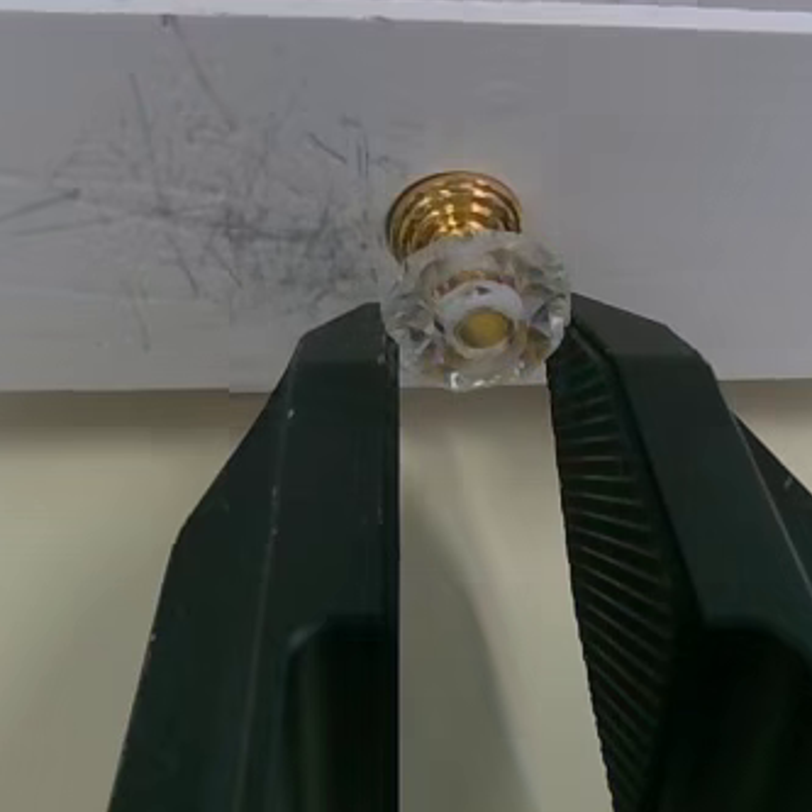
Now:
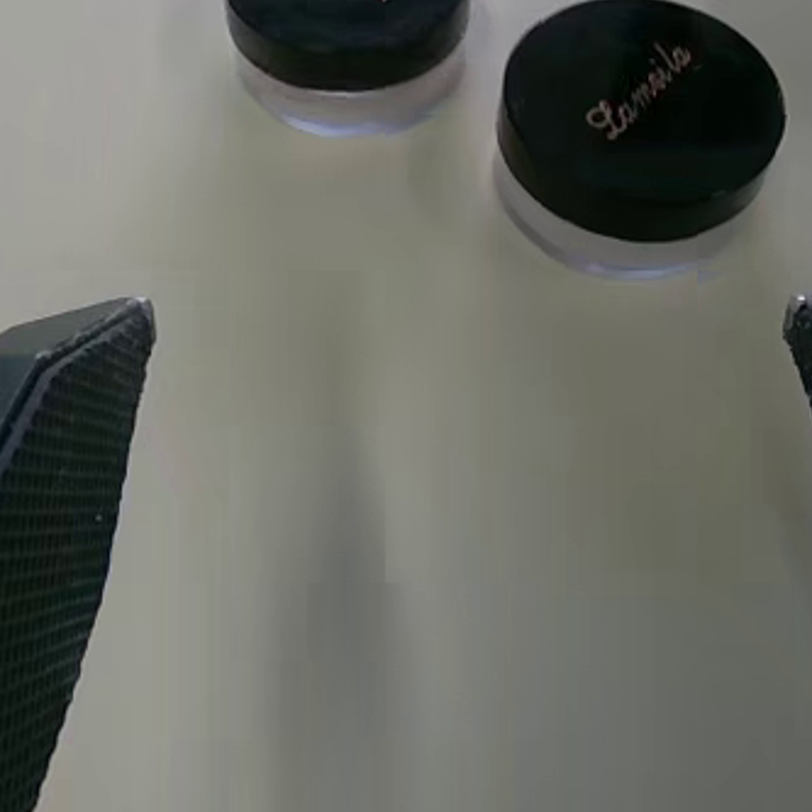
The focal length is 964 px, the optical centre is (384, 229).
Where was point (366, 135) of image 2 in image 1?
out of view
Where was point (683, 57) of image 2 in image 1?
out of view
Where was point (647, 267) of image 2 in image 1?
out of view
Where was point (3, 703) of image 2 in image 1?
on the gripper
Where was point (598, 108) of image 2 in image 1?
out of view
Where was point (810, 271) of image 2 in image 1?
out of view
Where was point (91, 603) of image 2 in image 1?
on the gripper
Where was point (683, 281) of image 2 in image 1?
out of view
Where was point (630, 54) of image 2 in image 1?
out of view
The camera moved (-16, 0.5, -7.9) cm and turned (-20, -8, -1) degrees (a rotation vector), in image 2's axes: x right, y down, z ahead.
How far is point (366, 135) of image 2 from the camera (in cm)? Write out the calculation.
In image 1: out of view, so can't triangulate
Depth by eye ≈ 20.4 cm
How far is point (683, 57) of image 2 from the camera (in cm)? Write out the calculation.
In image 1: out of view, so can't triangulate
Depth by eye ≈ 18.6 cm
